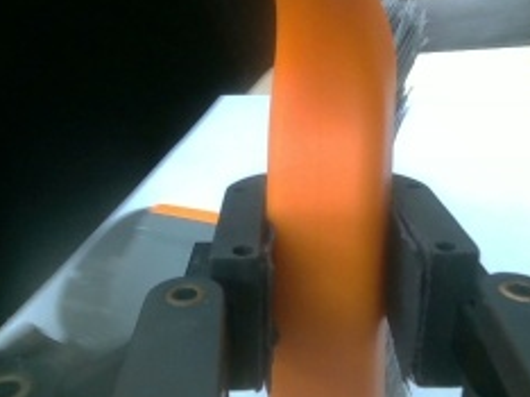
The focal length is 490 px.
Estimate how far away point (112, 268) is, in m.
0.43
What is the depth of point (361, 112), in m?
0.08
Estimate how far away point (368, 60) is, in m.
0.08
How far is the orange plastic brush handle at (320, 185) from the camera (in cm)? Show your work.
Actual size ~ 2.1 cm
Edges: (267, 187), (387, 183)
Apparent size = sqrt((387 - 267)**2 + (187 - 183)**2) = 120 px
Distance = focal length * actual size / apparent size = 490 * 2.1 / 120 = 8.6 cm
